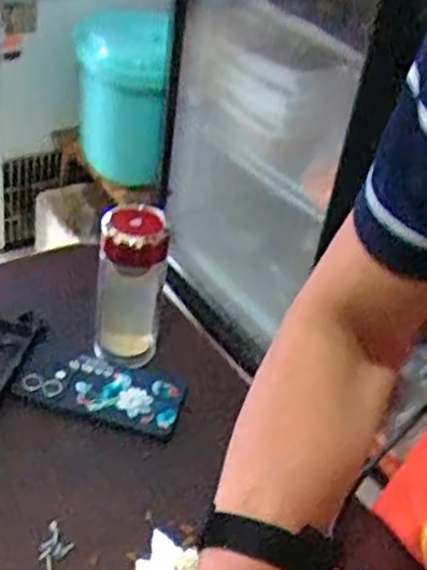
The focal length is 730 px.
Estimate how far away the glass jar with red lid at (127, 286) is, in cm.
72.7
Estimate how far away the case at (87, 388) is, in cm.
72.4
